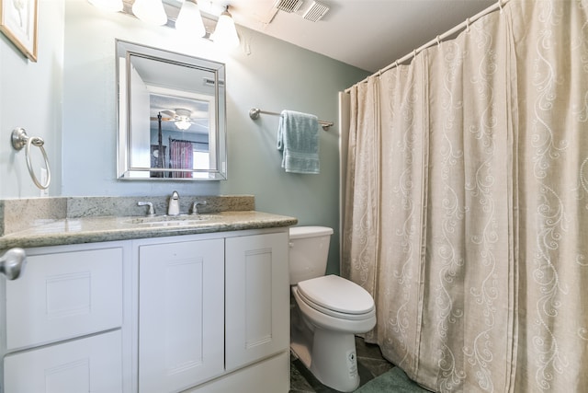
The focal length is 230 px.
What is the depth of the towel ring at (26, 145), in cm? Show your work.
Endpoints: (14, 128), (48, 187)
True size ≈ 22.8 cm
Size in the image = √((48 - 14)² + (187 - 128)²) = 68 px
Distance from the camera = focal length × true size / size in the image = 230 × 22.8 / 68 = 77.1 cm
